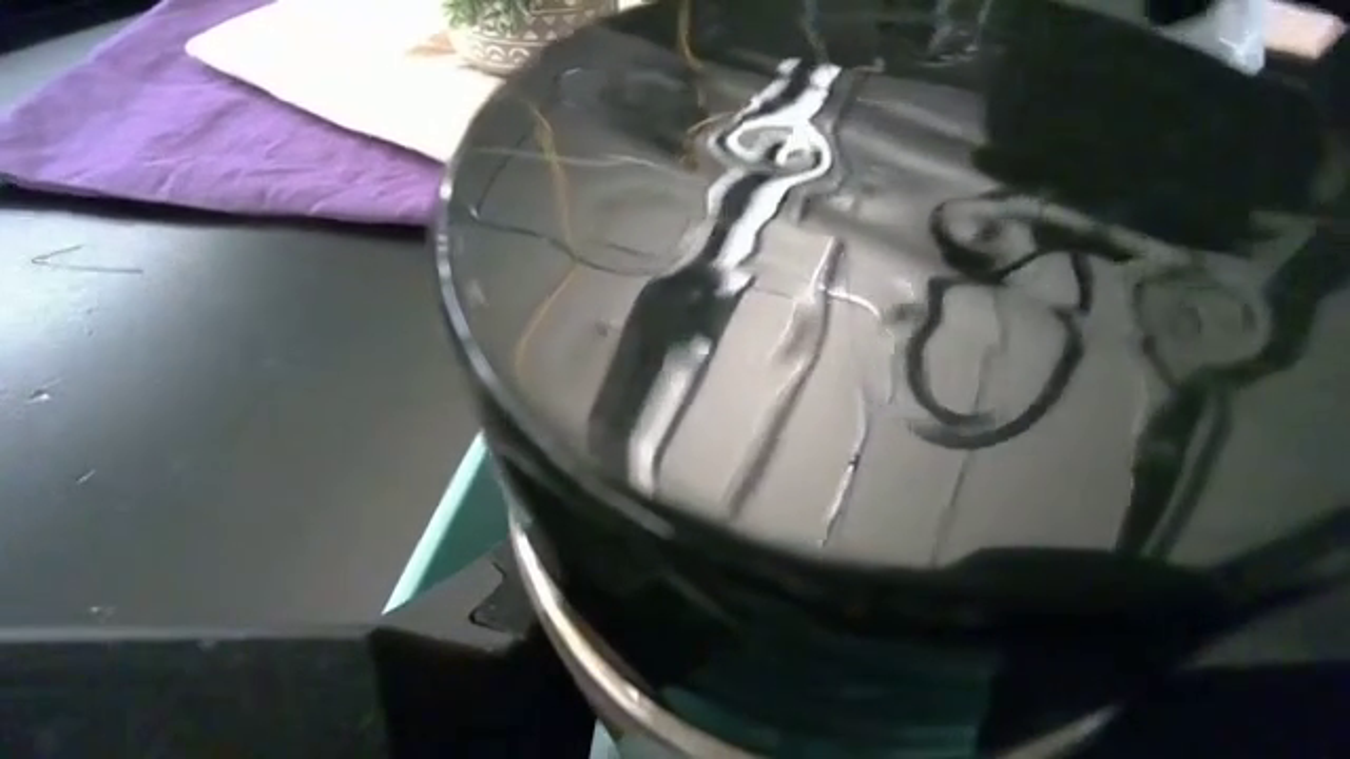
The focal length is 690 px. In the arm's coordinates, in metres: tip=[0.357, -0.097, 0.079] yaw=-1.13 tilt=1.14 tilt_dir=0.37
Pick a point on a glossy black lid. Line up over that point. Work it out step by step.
Glossy black lid: pixel (897, 302)
Where the gripper would land: (744, 506)
Offset right in the image ~ 0.005 m
Offset up in the image ~ -0.011 m (measured in the arm's xy plane; from this camera angle, the point appears above the landing spot)
Image right, in the arm's axes = (cos(yaw), sin(yaw)) = (cos(-1.13), sin(-1.13)) = (0.427, -0.904)
Image up, in the arm's axes = (-sin(yaw), cos(yaw)) = (0.904, 0.427)
Move = offset right * image right + offset up * image up = 0.005 * (0.427, -0.904) + (-0.011) * (0.904, 0.427) = (-0.008, -0.009) m
Goal = tip + move = (0.357, -0.097) + (-0.008, -0.009) = (0.349, -0.106) m
Length of the move = sqrt((-0.008)**2 + (-0.009)**2) = 0.012 m
Lined up before moving (within 0.02 m)? 0.012 < 0.02, so yes
